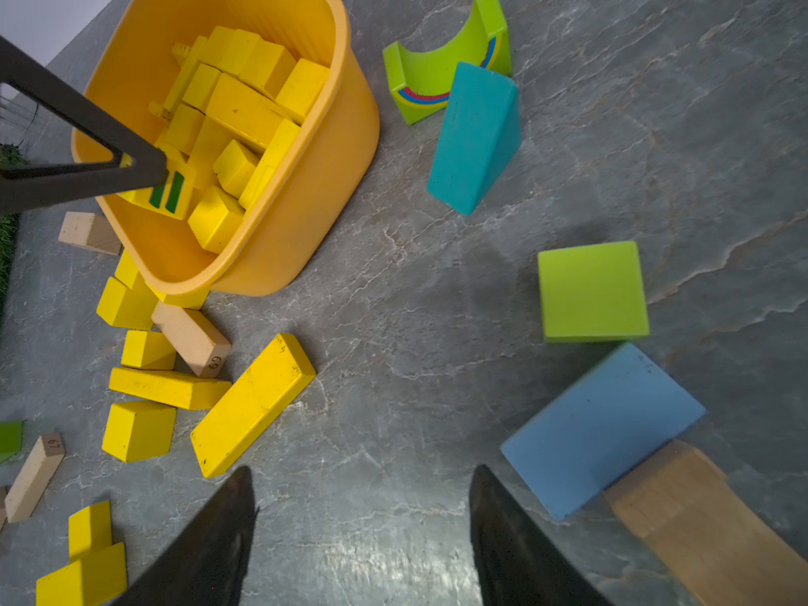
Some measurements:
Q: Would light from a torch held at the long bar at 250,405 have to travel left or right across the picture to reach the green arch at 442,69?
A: right
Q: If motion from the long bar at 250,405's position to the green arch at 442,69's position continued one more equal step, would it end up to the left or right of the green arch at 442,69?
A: right
